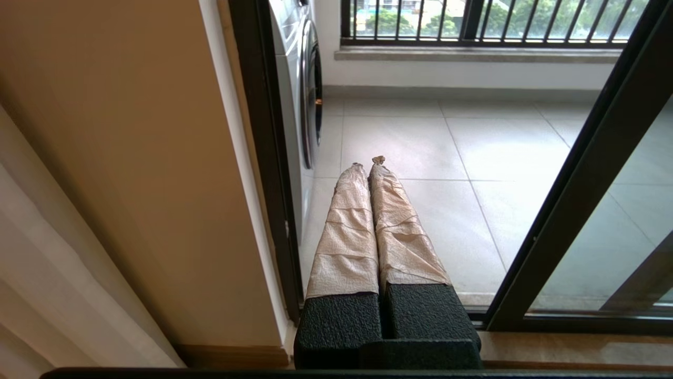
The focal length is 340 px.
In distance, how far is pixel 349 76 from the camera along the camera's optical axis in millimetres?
2199

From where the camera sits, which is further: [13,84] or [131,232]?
[131,232]

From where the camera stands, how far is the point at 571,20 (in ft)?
6.83

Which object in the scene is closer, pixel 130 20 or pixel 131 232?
pixel 130 20

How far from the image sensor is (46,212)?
0.54 m

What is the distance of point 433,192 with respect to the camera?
1573 millimetres

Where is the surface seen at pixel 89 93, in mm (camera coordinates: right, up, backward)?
(-341, 142, -457)

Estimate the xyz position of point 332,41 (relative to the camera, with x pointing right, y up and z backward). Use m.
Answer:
(-0.035, 0.941, -2.052)

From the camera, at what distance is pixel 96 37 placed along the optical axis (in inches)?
15.86

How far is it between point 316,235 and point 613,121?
1.03 metres

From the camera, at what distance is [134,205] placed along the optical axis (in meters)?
0.61

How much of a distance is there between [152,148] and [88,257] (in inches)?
11.69

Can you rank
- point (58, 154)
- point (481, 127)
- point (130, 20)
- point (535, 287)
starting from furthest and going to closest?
point (481, 127)
point (535, 287)
point (58, 154)
point (130, 20)

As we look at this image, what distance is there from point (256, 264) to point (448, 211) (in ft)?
3.34

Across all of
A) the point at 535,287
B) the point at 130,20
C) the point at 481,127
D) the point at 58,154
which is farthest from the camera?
the point at 481,127

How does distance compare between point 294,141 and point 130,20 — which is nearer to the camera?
point 130,20

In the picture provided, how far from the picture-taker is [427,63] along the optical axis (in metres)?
2.14

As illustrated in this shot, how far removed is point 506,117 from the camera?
2.06m

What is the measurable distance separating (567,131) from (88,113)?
7.370 feet

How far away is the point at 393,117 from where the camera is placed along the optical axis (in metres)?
2.04

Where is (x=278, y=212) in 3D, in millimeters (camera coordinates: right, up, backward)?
(-125, -34, -720)

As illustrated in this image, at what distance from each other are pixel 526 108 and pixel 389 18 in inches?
40.68

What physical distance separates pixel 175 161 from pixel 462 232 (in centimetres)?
117.7
